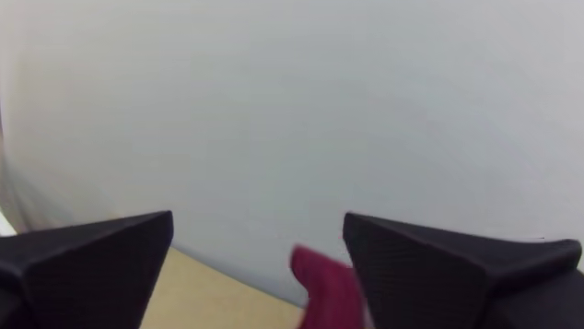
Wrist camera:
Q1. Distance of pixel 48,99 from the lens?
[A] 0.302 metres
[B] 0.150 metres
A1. A

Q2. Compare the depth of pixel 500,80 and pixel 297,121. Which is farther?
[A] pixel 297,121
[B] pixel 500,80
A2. A

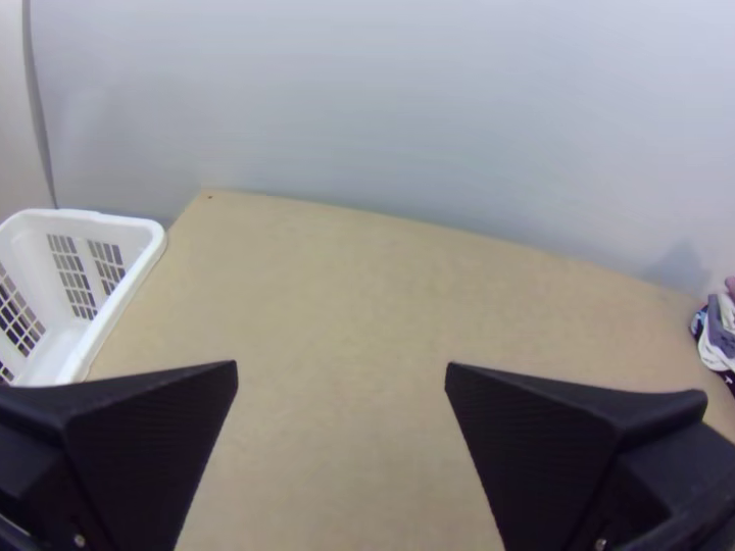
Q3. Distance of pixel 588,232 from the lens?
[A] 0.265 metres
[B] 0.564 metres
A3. B

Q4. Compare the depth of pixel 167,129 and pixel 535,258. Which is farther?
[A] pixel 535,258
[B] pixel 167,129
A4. A

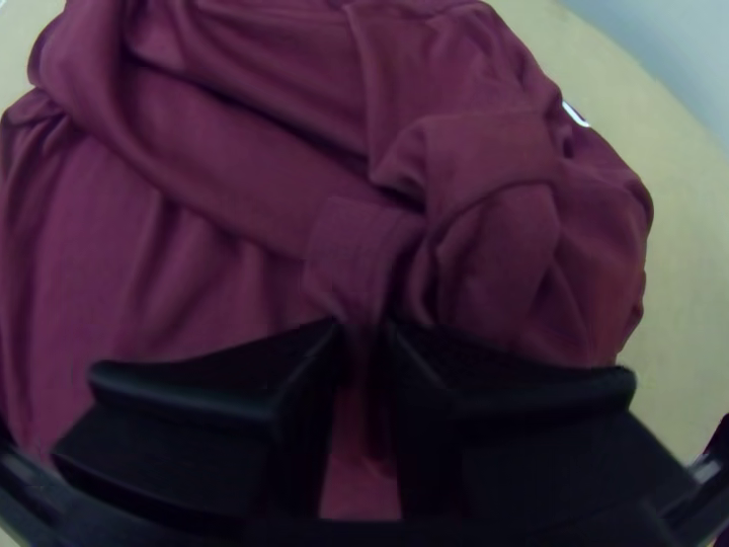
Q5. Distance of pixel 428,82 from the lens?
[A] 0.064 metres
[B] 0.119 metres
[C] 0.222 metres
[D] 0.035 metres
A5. B

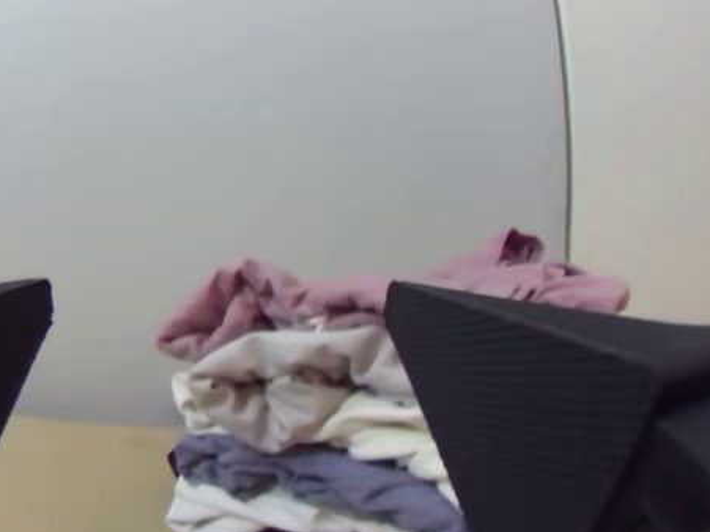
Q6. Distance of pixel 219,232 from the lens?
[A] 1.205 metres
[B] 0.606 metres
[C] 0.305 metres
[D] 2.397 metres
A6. B

